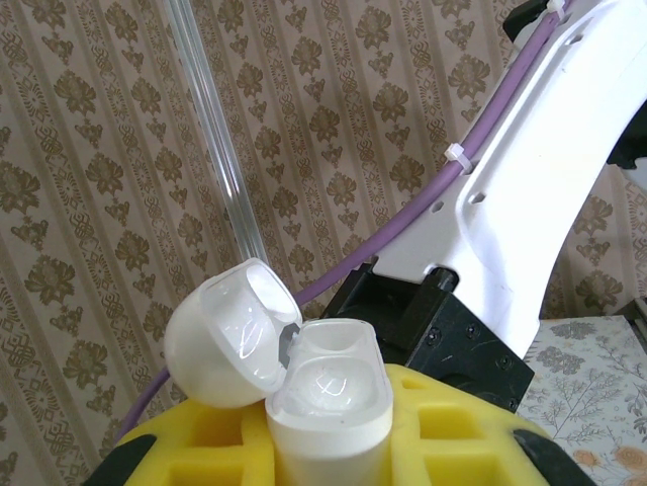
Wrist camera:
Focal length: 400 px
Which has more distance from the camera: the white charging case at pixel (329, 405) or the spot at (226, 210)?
spot at (226, 210)

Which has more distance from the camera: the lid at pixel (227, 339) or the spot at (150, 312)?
spot at (150, 312)

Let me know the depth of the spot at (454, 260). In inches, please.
5.6

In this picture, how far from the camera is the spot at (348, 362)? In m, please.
0.068

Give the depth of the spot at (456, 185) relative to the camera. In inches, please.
6.6

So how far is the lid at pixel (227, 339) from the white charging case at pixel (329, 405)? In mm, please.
19

